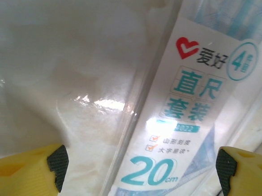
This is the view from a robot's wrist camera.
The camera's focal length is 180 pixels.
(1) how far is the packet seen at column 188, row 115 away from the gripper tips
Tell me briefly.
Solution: 3.4 centimetres in a straight line.
